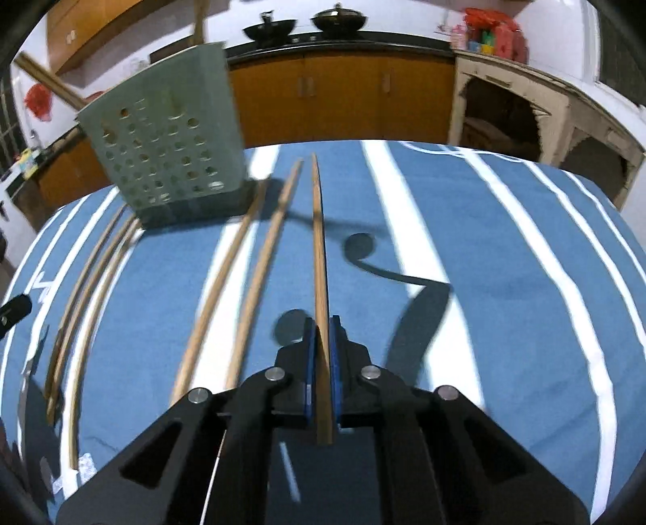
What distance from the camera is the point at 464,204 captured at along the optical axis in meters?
0.198

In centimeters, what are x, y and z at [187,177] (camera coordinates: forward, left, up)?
(17.4, 11.0, 6.9)

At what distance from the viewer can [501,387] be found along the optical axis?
3.84 inches

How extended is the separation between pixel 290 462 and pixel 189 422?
64 mm

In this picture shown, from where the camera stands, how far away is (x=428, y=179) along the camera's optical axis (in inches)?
8.89

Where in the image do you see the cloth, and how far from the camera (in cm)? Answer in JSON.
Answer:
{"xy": [504, 262], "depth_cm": 15.3}

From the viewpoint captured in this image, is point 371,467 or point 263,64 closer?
point 371,467

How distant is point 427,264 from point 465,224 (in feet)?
0.207

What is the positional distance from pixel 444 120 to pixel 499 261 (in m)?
1.372

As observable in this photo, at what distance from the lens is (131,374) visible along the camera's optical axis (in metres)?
0.113

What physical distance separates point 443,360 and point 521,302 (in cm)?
7.7

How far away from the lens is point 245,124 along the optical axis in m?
1.170

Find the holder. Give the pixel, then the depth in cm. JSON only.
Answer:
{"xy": [169, 137], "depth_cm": 14.2}

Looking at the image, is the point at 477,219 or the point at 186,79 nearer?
the point at 186,79

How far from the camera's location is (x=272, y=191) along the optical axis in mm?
224

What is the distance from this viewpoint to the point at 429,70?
903 mm

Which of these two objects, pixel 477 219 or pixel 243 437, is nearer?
pixel 243 437

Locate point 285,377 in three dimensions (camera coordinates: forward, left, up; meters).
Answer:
(0.075, 0.012, -0.038)

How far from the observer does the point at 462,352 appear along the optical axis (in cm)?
11.5
